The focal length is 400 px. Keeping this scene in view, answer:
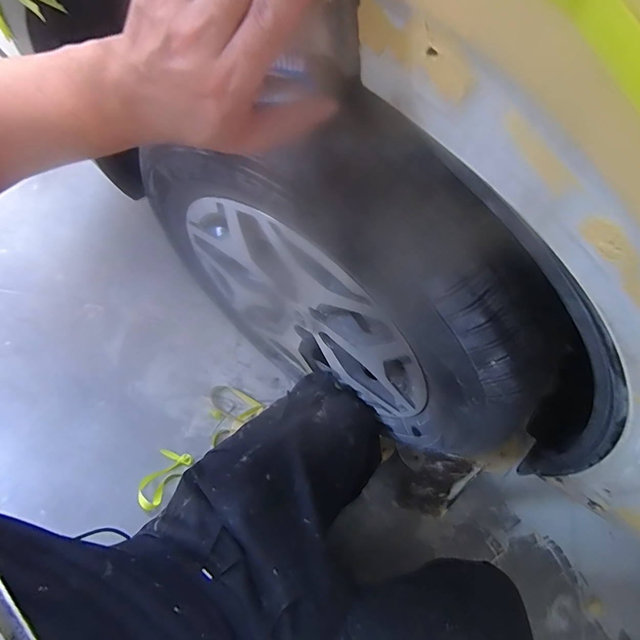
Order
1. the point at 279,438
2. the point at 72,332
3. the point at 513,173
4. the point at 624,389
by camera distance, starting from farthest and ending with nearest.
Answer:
the point at 72,332 > the point at 279,438 > the point at 624,389 > the point at 513,173

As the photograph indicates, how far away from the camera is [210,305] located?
1.031m

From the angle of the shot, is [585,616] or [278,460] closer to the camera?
[278,460]

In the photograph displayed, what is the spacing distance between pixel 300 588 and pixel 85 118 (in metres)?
0.509

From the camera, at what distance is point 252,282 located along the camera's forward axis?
0.667 metres

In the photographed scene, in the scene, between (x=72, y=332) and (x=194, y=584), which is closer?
(x=194, y=584)

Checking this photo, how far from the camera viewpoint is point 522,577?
2.582 feet

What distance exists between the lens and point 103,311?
1057 millimetres

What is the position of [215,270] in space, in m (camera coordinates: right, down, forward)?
(-0.183, -0.087, 0.703)

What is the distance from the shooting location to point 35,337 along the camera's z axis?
1.052 metres

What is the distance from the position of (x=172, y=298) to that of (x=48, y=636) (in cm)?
87.6

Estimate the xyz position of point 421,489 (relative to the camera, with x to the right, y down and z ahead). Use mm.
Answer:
(195, 324, 767)

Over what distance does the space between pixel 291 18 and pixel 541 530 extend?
95.8cm

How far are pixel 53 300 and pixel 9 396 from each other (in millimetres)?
269

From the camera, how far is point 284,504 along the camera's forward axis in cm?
55.3

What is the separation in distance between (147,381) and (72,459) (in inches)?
8.91

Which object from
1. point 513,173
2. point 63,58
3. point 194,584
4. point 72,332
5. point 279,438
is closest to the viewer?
point 513,173

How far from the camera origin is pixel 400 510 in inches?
31.77

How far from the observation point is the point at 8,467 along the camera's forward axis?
0.897m

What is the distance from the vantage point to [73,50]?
24.2 centimetres

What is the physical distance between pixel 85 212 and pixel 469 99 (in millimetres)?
1331

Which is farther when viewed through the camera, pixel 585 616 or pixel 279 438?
pixel 585 616

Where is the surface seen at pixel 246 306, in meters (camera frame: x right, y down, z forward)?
(-0.137, -0.024, 0.748)
